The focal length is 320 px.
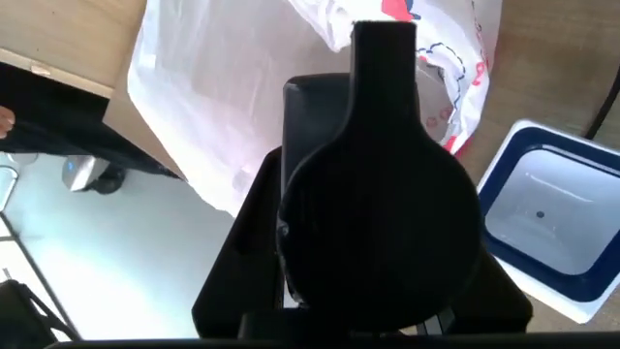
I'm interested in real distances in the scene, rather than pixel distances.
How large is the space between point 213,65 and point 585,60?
1.058 ft

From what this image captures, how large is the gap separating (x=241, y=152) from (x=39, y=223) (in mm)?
2381

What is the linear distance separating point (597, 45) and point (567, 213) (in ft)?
0.524

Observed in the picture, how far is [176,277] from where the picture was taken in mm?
1364

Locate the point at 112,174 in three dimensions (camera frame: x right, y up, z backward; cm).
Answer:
(-97.8, -0.1, -158.2)

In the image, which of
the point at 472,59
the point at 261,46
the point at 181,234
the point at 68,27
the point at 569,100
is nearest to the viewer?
the point at 472,59

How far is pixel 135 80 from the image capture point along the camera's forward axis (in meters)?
0.260

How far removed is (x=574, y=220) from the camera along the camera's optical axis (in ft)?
0.636

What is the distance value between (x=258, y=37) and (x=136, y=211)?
1.510m

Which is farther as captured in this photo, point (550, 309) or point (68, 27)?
point (68, 27)

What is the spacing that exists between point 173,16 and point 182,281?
1301 millimetres

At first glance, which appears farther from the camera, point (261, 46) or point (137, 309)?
point (137, 309)

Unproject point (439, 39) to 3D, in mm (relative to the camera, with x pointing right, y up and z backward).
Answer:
(85, 87, -205)

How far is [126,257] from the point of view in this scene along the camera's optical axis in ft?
5.055

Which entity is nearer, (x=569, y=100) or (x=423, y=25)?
(x=423, y=25)

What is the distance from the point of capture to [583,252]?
19.1cm

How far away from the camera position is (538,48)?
0.902 feet

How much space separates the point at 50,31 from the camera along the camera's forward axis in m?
0.498

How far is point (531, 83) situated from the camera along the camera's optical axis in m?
0.273

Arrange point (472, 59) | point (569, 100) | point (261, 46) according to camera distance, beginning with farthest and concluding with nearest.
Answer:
1. point (261, 46)
2. point (569, 100)
3. point (472, 59)

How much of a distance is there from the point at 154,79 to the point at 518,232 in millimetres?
298

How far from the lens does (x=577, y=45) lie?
0.858 feet

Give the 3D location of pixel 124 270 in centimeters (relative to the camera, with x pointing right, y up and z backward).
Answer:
(-88.8, -47.1, -152.6)
